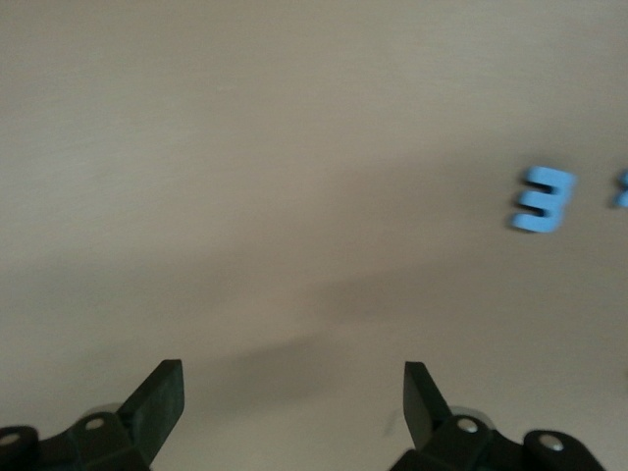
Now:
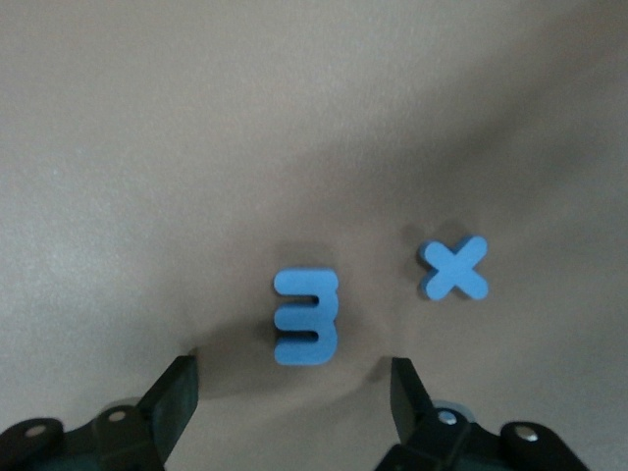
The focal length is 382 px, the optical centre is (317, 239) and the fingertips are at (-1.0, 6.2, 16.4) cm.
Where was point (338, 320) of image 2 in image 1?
[567, 207]
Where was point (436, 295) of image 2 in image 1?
[627, 206]
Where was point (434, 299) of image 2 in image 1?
[624, 207]
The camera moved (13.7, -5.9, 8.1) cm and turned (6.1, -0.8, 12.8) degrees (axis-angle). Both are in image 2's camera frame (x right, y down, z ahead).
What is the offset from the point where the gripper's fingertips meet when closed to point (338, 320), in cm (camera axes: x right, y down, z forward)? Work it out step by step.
Same point in image 1: (567, 207)
Lens distortion: small
Without the rotation = (567, 207) rotated by (-6.1, 0.8, -12.8) degrees = (563, 192)
Parallax in x = 563 - 338 = 225 px
Pixels from centre = 563 - 317 = 246 px
Depth = (focal length × move right - pixels from centre × move ahead) / parallax = (382 × 13.7 - 246 × 8.1) / 225 = (5233.4 - 1992.6) / 225 = 3240.8 / 225 = 14.4 cm
Right of the camera = (x - centre x) × depth / focal length = (338 - 317) × 14.4 / 382 = 0.8 cm
Down from the camera = (y - centre y) × depth / focal length = (320 - 239) × 14.4 / 382 = 3.1 cm
Offset = (right, down, depth) - fingertips = (0.8, 3.1, 14.4) - (-1.0, 6.2, 16.4) = (1.8, -3.1, -2.0) cm
If I closed now, would that point be between the fingertips? no
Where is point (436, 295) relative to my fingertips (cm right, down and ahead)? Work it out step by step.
Same point in image 1: (627, 206)
Lens distortion: small
Without the rotation = (627, 206) rotated by (-6.1, 0.8, -12.8) degrees = (621, 178)
Parallax in x = 621 - 436 = 185 px
Pixels from centre = 621 - 317 = 304 px
Depth = (focal length × move right - pixels from centre × move ahead) / parallax = (382 × 13.7 - 304 × 8.1) / 185 = (5233.4 - 2462.4) / 185 = 2771 / 185 = 15.0 cm
Right of the camera = (x - centre x) × depth / focal length = (436 - 317) × 15.0 / 382 = 4.7 cm
Down from the camera = (y - centre y) × depth / focal length = (295 - 239) × 15.0 / 382 = 2.2 cm
Offset = (right, down, depth) - fingertips = (4.7, 2.2, 15.0) - (-1.0, 6.2, 16.4) = (5.7, -4.0, -1.4) cm
If I closed now, would that point be between the fingertips? no
